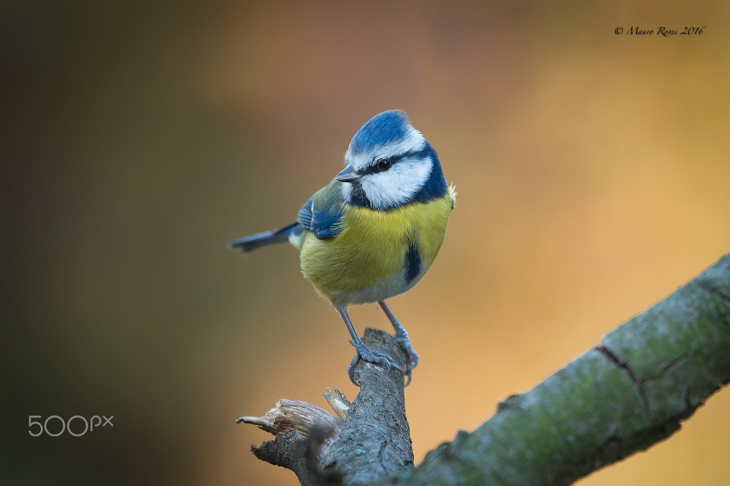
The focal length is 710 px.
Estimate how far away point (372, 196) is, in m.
0.224
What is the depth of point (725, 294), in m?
0.123
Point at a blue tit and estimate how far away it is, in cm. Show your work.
Pixel: (373, 226)
Endpoints: (351, 379), (404, 112)
Apparent size = √((404 − 351)² + (379 − 112)²) = 272 px
Actual size ≈ 8.7 cm
Depth = focal length × actual size ÷ apparent size = 710 × 8.7 ÷ 272 = 22.7 cm
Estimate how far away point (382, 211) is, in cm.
22.4
